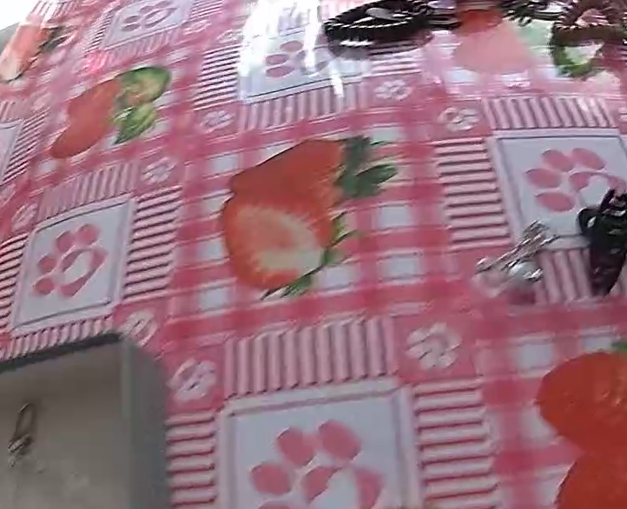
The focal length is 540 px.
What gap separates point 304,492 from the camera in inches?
7.01

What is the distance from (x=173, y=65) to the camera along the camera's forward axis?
0.345 metres

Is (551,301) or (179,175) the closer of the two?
(551,301)

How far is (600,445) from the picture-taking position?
0.164m

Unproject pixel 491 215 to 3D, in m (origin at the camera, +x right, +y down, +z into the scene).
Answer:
(0.077, -0.019, 0.226)

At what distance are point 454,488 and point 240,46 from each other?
0.979 feet

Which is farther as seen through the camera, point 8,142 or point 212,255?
point 8,142

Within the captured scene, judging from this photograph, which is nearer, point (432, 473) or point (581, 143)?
point (432, 473)

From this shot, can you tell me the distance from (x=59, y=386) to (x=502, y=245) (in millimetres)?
200

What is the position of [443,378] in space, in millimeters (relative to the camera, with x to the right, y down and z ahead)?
(48, 45, 191)

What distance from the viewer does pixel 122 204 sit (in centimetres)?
28.0

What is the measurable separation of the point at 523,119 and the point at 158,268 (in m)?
0.194

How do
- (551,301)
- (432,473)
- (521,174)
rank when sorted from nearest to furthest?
(432,473) < (551,301) < (521,174)

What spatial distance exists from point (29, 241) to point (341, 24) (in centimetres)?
22.3

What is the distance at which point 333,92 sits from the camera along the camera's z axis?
290 mm

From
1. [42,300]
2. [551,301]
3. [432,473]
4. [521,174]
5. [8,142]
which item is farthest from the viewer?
[8,142]

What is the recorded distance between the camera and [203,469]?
7.52 inches

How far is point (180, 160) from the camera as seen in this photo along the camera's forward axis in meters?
0.287

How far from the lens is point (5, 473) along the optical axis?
0.662 ft

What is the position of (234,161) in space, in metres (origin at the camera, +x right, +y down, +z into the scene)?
(-0.041, -0.049, 0.276)

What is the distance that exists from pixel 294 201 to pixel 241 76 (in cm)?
11.5

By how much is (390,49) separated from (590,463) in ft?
0.827

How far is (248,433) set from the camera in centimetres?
19.5
